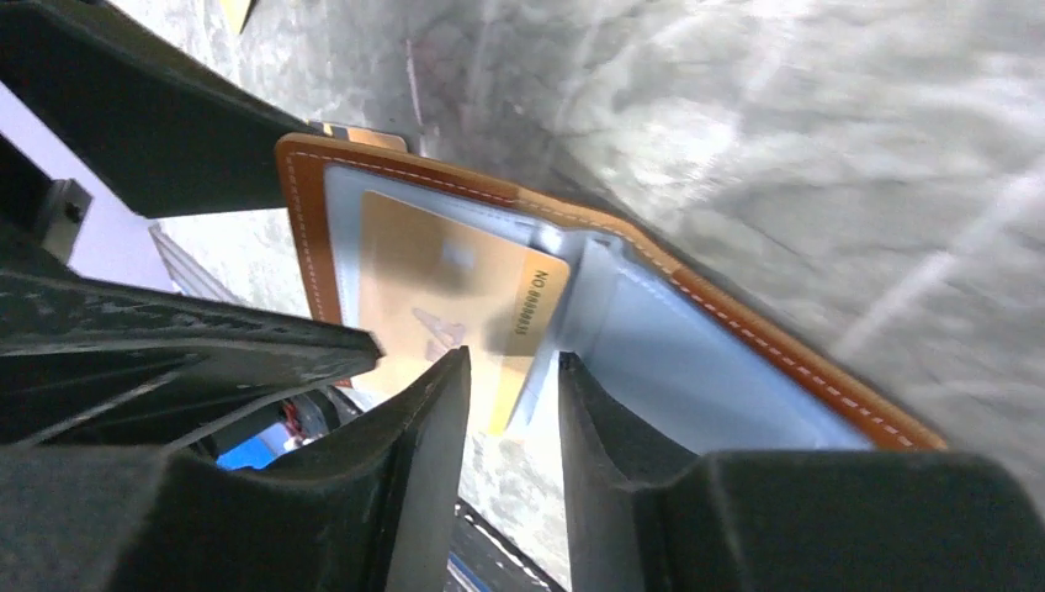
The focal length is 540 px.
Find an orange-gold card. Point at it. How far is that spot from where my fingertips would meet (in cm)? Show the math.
Where the fingertips would meet: pixel (511, 360), depth ~ 14.9 cm
Orange-gold card: pixel (459, 289), depth ~ 13.4 cm
Forward = object depth - fingertip depth = 13.4 - 14.9 = -1.5 cm
Right of the fingertips ~ -1.3 cm
Down from the fingertips ~ -2.0 cm
Total distance = sqrt(forward**2 + right**2 + down**2) = sqrt((-1.5)**2 + (-1.3)**2 + (-2.0)**2) = 2.8 cm
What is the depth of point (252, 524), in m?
0.040
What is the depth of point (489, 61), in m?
0.132
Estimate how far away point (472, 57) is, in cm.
13.5
